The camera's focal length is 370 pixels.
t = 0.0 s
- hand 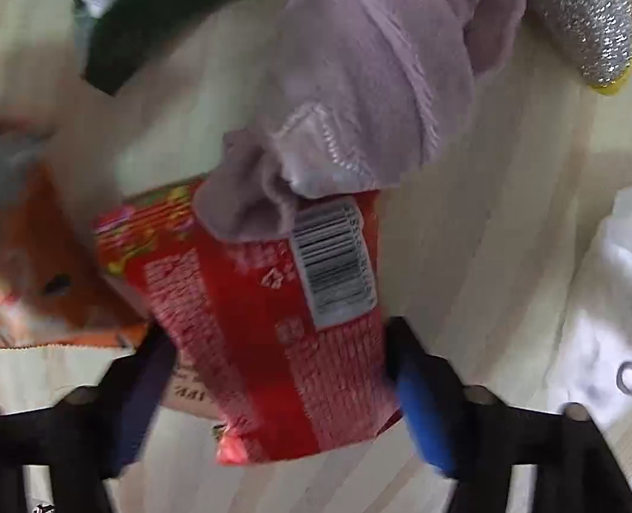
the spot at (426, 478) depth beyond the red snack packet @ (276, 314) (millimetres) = 85
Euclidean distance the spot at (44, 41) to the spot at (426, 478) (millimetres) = 274
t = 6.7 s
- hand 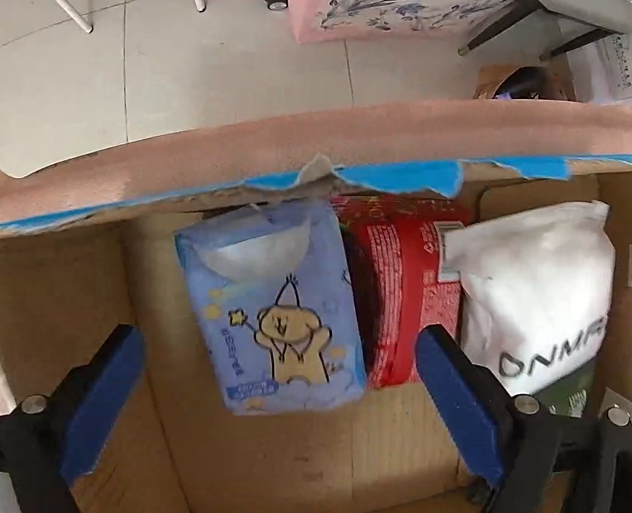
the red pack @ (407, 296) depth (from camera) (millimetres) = 169
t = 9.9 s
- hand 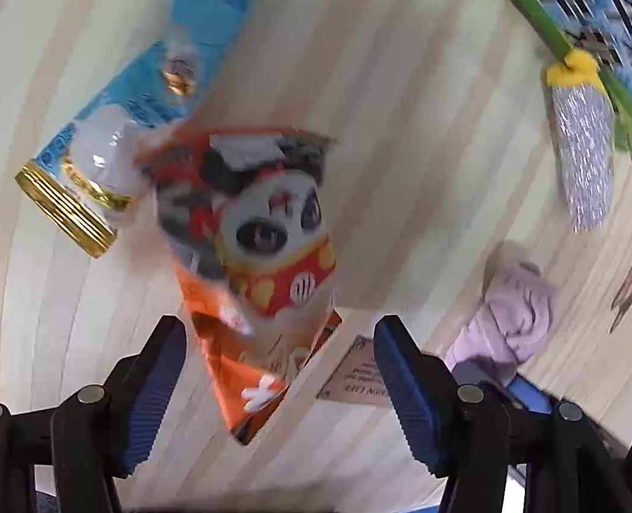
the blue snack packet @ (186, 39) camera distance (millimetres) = 83
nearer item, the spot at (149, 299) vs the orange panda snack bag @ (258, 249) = orange panda snack bag @ (258, 249)
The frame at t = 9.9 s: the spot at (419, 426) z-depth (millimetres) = 77
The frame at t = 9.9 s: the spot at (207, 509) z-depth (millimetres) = 197
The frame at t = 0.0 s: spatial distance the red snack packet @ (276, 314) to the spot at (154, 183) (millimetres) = 54
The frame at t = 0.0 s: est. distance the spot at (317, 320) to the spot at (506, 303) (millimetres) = 87
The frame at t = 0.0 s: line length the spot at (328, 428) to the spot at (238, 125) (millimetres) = 102
